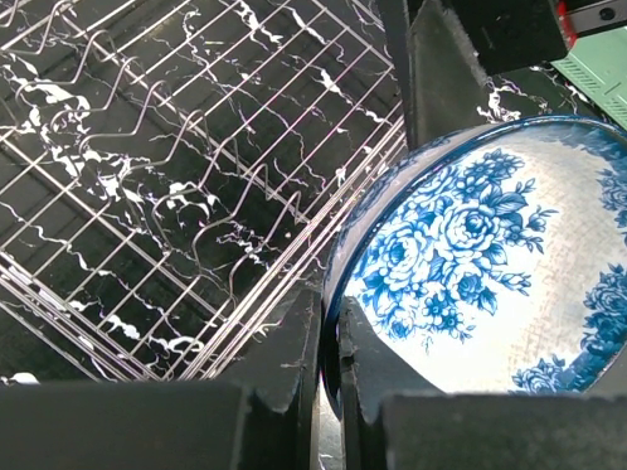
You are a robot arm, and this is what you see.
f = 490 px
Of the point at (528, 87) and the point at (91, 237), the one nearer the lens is the point at (91, 237).
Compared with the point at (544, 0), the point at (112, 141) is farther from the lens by 23.9 centimeters.
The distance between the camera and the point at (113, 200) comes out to 41.4 centimeters.
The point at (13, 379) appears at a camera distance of 36.1 centimeters.
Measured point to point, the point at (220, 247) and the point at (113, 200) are 9.5 centimeters apart.
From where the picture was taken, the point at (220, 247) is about 42.6 centimeters away.
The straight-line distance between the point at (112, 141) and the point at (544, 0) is 35.5 centimeters.
